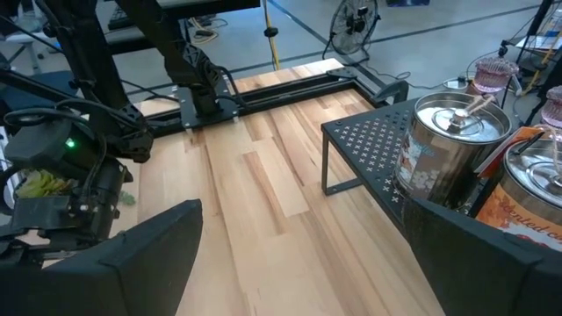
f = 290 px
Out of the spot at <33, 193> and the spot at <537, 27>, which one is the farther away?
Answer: the spot at <537, 27>
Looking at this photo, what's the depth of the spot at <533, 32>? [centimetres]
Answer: 249.1 cm
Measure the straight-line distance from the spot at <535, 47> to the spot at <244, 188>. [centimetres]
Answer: 291.6 cm
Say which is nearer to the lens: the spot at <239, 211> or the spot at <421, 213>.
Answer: the spot at <421, 213>
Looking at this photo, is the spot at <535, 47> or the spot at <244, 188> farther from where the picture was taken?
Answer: the spot at <535, 47>
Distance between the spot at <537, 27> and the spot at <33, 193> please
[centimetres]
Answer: 355.5 cm
